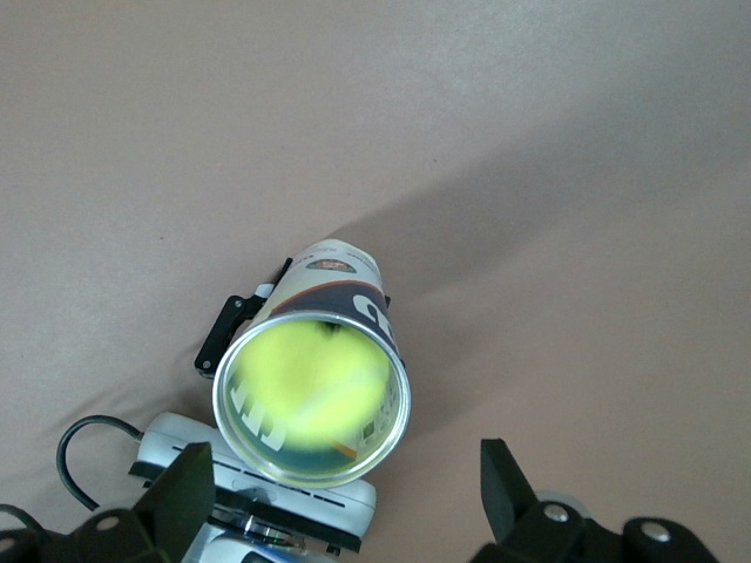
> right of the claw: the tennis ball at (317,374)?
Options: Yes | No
No
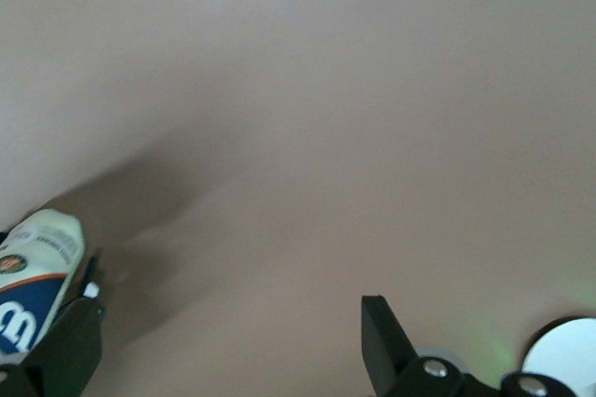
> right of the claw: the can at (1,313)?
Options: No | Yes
No
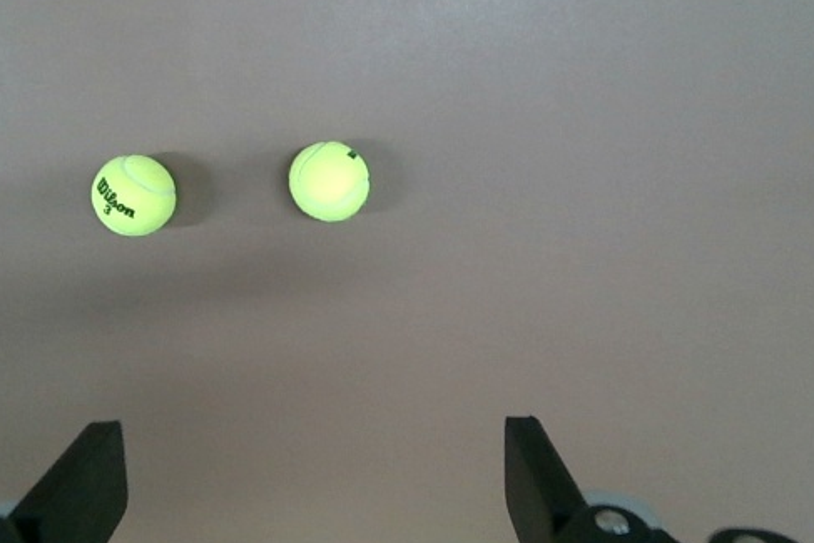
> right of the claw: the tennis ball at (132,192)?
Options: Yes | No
No
